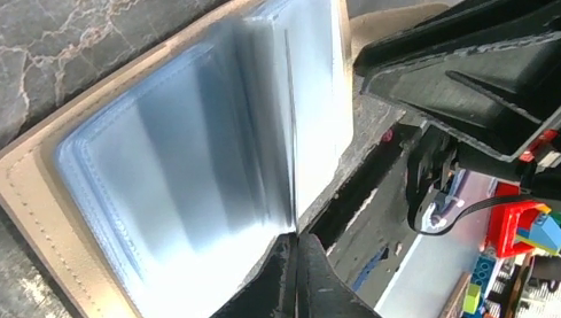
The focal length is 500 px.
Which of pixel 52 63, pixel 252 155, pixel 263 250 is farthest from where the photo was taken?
pixel 263 250

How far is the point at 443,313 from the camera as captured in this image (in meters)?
0.663

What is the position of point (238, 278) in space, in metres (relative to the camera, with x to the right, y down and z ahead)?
(-0.017, 0.049, 0.202)

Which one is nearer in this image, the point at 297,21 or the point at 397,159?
the point at 297,21

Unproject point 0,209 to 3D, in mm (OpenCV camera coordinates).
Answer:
(-64, 12, 117)

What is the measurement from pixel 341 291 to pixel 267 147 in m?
0.090

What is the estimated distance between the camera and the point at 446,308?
671 mm

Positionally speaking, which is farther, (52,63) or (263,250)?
(263,250)

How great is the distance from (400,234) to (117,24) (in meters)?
0.308

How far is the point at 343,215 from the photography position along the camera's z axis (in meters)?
0.300

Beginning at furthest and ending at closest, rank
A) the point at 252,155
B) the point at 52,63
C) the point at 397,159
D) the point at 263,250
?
the point at 397,159 → the point at 263,250 → the point at 252,155 → the point at 52,63

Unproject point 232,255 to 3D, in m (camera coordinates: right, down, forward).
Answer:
(-0.019, 0.038, 0.194)

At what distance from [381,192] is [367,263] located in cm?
5.2

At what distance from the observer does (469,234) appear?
70.2 cm

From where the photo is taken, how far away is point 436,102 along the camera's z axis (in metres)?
0.222

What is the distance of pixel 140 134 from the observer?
138 mm

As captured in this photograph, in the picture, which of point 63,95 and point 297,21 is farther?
point 297,21

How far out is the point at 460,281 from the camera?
0.723m

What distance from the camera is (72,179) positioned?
0.123m

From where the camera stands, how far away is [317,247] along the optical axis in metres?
0.127

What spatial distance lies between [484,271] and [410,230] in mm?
493

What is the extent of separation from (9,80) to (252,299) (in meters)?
0.071
